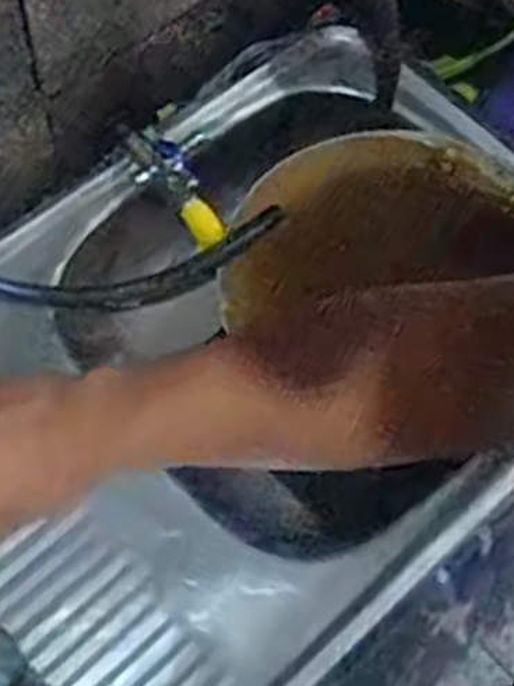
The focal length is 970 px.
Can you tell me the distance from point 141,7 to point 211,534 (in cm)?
38.8

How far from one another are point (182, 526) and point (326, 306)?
0.659 ft

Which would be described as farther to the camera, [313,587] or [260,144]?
[260,144]

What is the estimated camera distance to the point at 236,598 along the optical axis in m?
0.676

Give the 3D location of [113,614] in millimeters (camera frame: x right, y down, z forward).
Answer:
(-95, 176, 667)

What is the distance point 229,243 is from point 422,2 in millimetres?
260

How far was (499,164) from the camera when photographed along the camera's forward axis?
81.5cm

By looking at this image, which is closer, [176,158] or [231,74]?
[176,158]

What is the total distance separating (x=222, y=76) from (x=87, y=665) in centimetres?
47.9

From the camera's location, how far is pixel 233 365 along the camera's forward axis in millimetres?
545

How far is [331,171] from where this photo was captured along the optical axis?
81.2cm

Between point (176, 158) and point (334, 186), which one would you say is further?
point (334, 186)

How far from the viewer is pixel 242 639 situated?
2.177 ft

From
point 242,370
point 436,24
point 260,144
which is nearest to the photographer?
point 242,370

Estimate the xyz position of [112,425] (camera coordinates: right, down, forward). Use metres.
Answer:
(-0.079, 0.044, 0.540)

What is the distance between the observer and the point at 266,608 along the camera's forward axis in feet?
2.211

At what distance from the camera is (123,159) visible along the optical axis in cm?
79.2

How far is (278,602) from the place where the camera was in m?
0.676

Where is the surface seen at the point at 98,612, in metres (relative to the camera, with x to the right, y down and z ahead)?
(-0.105, 0.175, 0.668)

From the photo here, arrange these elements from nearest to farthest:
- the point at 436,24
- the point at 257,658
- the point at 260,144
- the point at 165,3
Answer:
1. the point at 257,658
2. the point at 165,3
3. the point at 436,24
4. the point at 260,144

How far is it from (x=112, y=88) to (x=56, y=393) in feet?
0.974

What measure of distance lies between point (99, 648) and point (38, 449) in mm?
181

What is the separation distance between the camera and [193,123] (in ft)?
2.782
